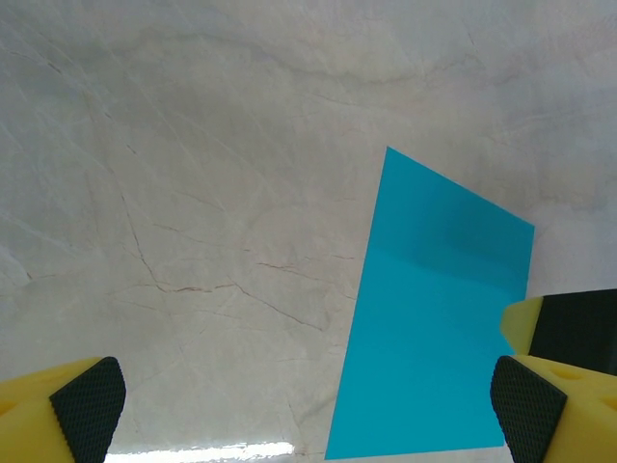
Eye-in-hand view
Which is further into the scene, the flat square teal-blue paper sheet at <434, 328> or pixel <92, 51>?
flat square teal-blue paper sheet at <434, 328>
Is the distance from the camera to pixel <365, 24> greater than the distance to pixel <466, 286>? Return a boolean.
False
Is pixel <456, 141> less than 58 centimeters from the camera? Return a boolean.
True
